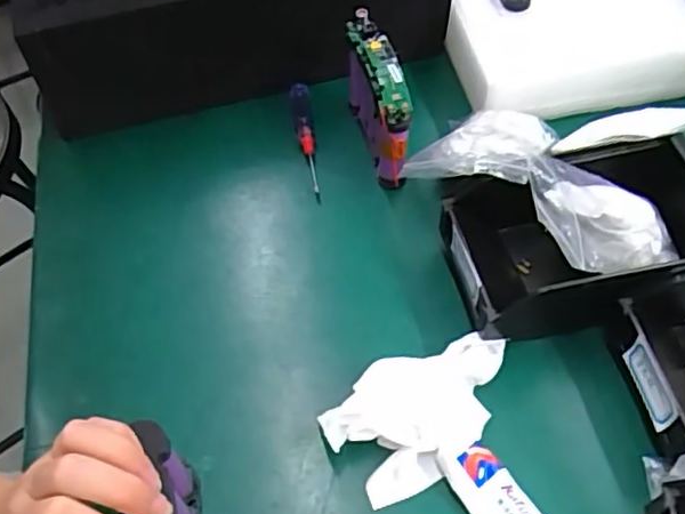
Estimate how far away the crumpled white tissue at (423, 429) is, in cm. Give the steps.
Opposite edges: (336, 452), (499, 339)
Real size across the view ≈ 12.6 cm
Apparent size = √((499 - 336)² + (452 - 339)²) = 198 px
Focal length ≈ 680 px
Depth = focal length × real size / apparent size = 680 × 12.6 / 198 = 43.3 cm
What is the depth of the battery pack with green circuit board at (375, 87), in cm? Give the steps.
Opposite edges: (346, 22), (400, 186)
Real size across the view ≈ 13.8 cm
Apparent size = √((400 - 346)² + (186 - 22)²) = 173 px
Depth = focal length × real size / apparent size = 680 × 13.8 / 173 = 54.2 cm
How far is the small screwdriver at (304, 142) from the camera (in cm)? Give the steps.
Opposite edges: (301, 83), (316, 199)
Real size across the view ≈ 10.0 cm
Apparent size = √((316 - 301)² + (199 - 83)²) = 117 px
Depth = focal length × real size / apparent size = 680 × 10.0 / 117 = 58.1 cm
